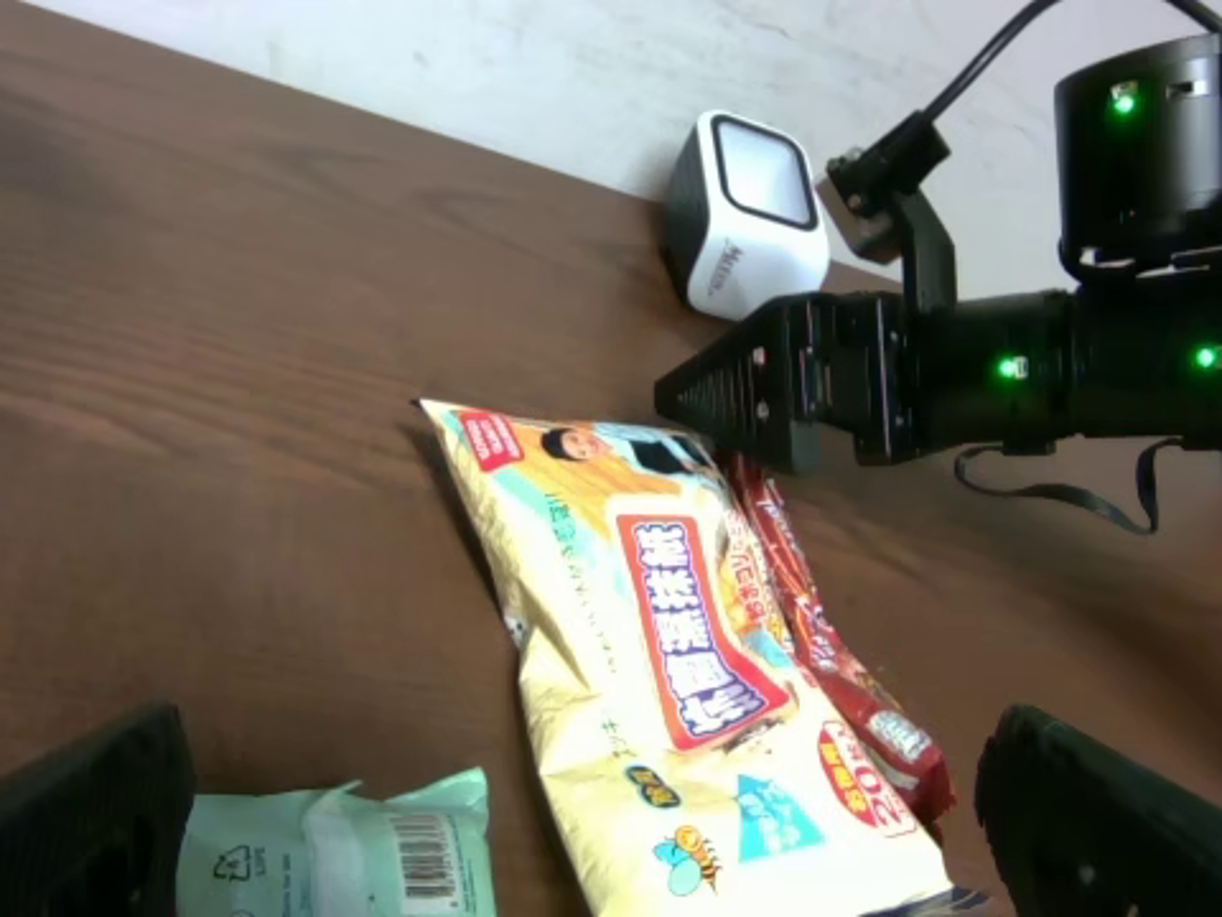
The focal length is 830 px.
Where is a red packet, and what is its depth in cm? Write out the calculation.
Position in the image: (907, 752)
Edges: (726, 475), (939, 814)
Span in the image = sqrt((939 - 726)^2 + (814 - 475)^2) = 400 px
Real span ≈ 14.3 cm
Distance = focal length * real span / span in the image = 830 * 14.3 / 400 = 29.7 cm
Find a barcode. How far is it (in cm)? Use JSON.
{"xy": [418, 829], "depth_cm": 20.7}
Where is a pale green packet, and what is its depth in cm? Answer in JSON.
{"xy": [311, 852], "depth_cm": 19.2}
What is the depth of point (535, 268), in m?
0.474
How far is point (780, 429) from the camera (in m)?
0.310
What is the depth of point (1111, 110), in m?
0.254
